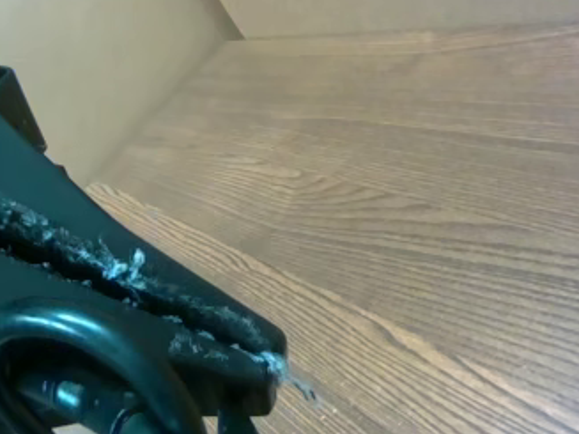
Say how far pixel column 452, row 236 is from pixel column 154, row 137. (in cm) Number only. 62.7
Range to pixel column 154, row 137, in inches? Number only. 39.0
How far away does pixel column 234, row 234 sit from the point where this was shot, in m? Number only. 0.674
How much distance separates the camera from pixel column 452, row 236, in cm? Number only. 51.3
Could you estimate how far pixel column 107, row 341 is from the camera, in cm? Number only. 7.6
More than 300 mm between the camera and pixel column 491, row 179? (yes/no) Yes.
